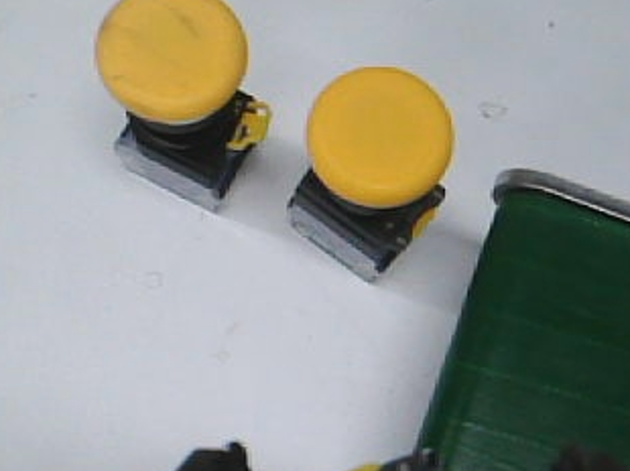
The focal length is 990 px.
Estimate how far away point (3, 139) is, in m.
0.320
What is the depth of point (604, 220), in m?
0.261
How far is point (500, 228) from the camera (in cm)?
26.3
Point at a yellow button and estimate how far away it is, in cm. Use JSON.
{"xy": [381, 130], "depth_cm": 25.5}
